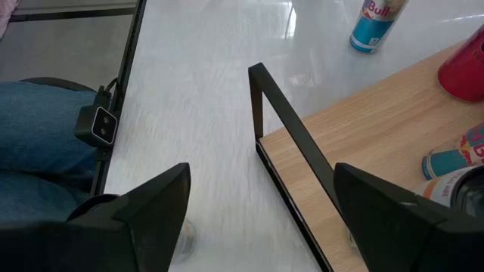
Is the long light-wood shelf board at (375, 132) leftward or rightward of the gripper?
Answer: Right, no doubt.
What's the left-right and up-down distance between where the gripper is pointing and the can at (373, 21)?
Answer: The offset is 6.9 inches to the right and 3.4 inches up.
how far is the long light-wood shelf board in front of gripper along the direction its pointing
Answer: 6.9 inches more.
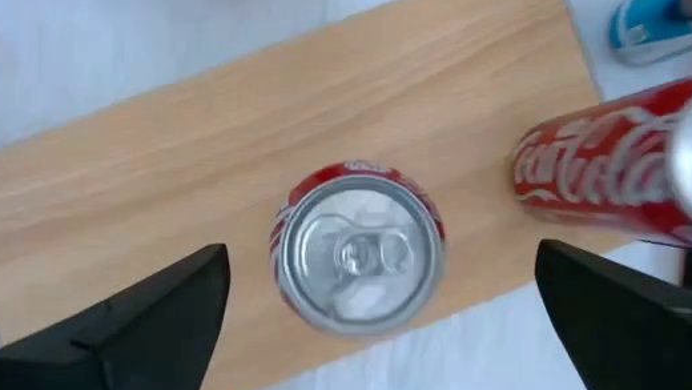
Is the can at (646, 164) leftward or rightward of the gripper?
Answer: Right, no doubt.
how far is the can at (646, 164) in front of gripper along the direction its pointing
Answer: 2.4 inches more.
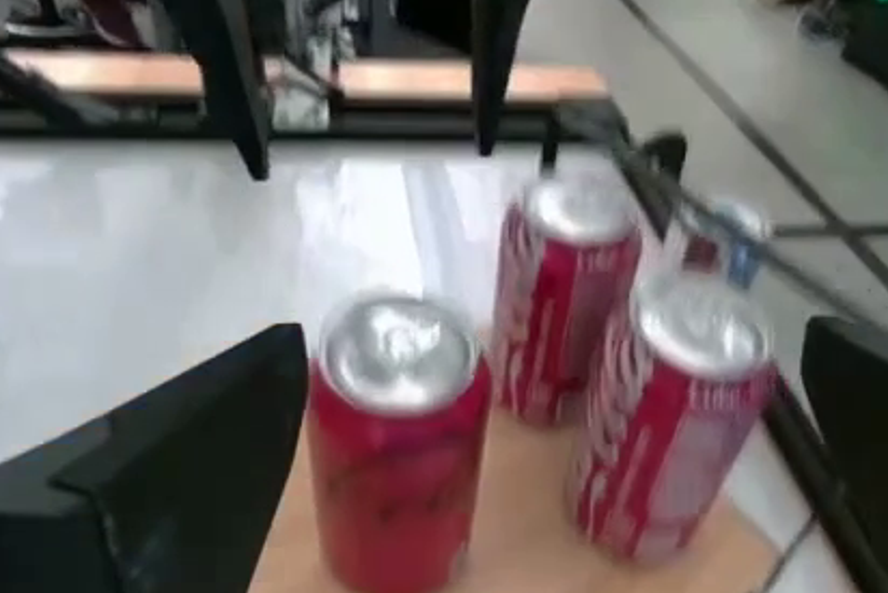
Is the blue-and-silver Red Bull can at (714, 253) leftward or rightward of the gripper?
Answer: Right, no doubt.
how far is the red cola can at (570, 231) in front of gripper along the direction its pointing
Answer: 7.5 inches more.
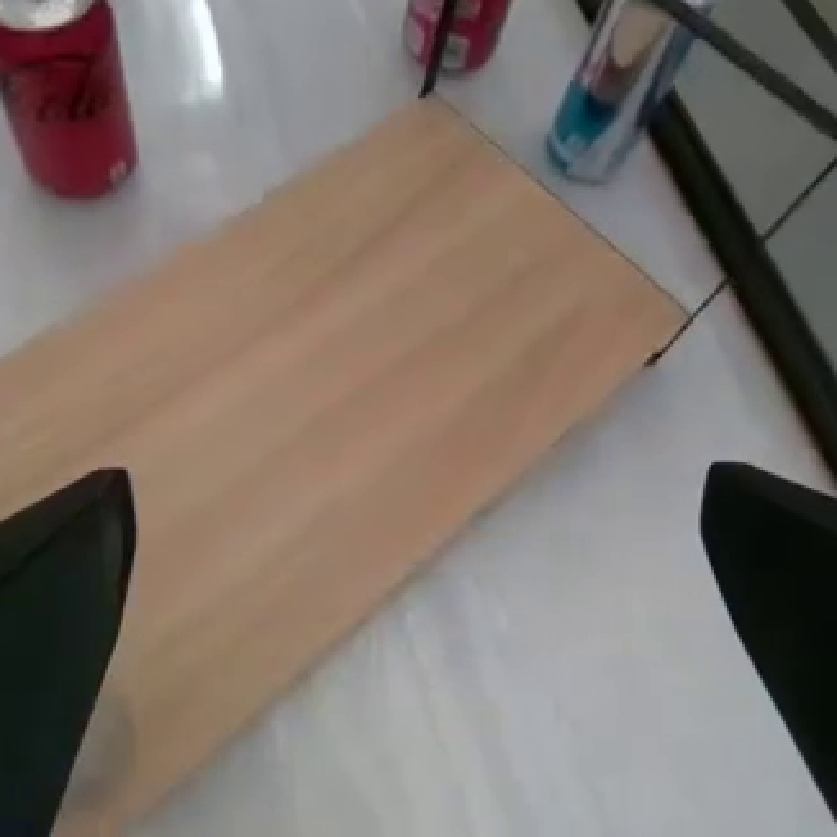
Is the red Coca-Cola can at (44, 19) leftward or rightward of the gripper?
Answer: Left, no doubt.
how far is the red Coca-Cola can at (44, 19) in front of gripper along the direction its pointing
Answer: 12.7 inches more.
